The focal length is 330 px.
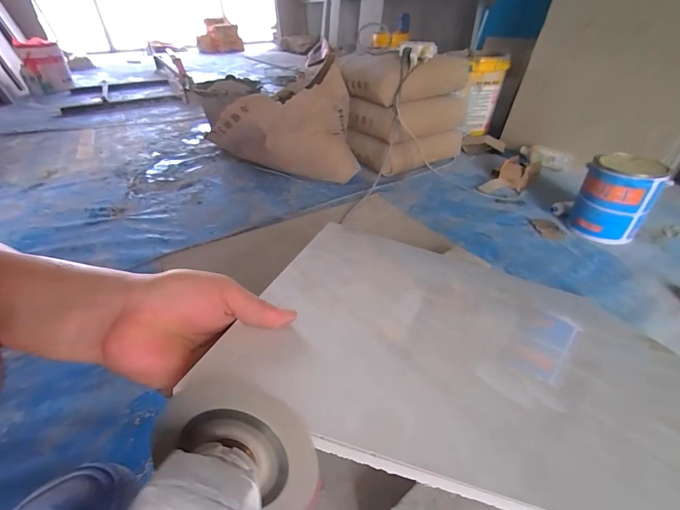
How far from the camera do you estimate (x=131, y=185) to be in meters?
1.25

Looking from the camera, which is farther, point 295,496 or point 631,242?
point 631,242

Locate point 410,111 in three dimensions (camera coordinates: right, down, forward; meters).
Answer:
(0.267, -0.543, 1.257)

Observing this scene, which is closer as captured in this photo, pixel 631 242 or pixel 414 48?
pixel 631 242

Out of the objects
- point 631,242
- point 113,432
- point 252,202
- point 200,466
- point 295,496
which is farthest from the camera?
point 252,202

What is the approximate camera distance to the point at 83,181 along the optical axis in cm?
126.4

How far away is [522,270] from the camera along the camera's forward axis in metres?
0.82

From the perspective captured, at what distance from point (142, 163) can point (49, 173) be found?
331mm

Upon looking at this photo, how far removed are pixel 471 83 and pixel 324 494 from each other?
1.73 metres

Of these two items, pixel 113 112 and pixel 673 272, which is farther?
pixel 113 112

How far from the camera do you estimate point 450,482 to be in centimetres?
18.0

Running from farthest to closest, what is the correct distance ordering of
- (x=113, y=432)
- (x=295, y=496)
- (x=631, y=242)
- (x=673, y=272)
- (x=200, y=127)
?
(x=200, y=127)
(x=631, y=242)
(x=673, y=272)
(x=113, y=432)
(x=295, y=496)

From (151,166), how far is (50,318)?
1385mm

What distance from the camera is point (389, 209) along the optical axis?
41.44 inches

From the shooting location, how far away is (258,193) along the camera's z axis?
1183mm

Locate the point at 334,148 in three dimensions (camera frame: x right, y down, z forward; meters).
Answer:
(-0.019, -0.394, 1.230)

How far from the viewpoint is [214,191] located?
3.999 feet

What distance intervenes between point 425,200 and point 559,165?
638mm

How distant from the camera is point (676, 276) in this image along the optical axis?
2.544 ft

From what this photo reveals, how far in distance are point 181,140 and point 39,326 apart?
1660 millimetres

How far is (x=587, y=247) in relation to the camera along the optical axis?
0.89 metres

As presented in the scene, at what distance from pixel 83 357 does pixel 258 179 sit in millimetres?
1157

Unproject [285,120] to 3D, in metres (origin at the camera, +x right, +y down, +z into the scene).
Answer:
(-0.183, -0.458, 1.132)
